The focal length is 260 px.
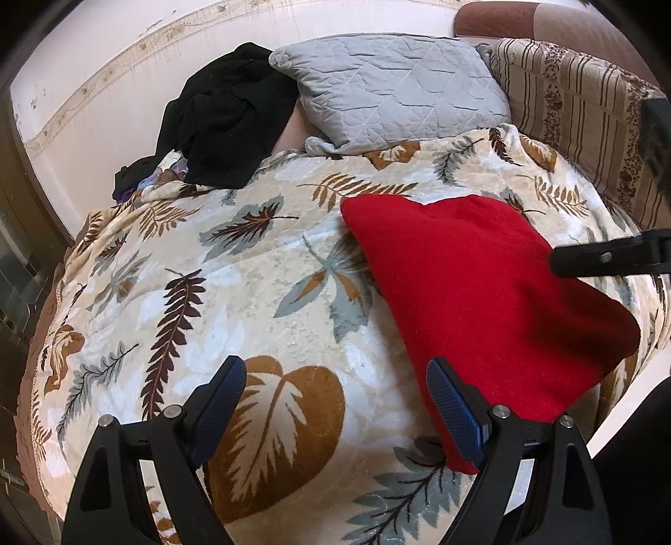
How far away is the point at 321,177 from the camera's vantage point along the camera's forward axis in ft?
1.404

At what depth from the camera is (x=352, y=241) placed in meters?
0.302

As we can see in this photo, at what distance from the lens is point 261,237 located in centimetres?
33.4

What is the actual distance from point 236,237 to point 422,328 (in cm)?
29.0

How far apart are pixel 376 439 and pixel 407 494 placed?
1.89 inches

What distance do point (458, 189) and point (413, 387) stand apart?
0.319 m

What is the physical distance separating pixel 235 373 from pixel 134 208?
0.630 metres

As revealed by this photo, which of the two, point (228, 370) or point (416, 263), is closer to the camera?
point (228, 370)

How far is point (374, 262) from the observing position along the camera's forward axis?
8.75 inches

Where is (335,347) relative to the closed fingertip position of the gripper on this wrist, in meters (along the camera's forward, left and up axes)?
(0.083, -0.001, -0.014)

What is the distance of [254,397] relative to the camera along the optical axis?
19.0cm

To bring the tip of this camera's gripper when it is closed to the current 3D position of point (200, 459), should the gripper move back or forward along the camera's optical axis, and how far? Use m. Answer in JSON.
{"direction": "back", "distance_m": 0.071}

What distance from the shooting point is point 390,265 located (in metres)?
0.201

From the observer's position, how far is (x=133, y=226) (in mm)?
432

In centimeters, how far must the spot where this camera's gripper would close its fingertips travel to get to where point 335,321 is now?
10.1

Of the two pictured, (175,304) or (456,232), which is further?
(175,304)

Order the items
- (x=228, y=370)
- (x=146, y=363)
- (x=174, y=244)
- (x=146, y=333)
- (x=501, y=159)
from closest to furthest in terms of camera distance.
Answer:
(x=228, y=370) < (x=146, y=363) < (x=146, y=333) < (x=174, y=244) < (x=501, y=159)

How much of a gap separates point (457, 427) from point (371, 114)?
20.41 inches

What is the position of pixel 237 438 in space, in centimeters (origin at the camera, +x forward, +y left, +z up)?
(16.6, 7.6, -11.6)

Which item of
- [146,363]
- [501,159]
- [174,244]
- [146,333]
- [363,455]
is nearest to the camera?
[363,455]

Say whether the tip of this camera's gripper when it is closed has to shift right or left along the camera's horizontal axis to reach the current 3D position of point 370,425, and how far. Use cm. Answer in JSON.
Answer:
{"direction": "right", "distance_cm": 2.5}

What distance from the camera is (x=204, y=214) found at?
0.411m

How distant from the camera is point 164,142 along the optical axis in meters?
0.579

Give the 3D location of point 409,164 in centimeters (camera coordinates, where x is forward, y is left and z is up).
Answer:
(41.5, -13.5, 22.6)

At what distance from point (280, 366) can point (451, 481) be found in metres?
0.165

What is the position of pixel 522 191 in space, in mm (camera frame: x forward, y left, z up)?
(332, -322, 168)

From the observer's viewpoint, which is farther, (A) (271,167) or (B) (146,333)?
(A) (271,167)
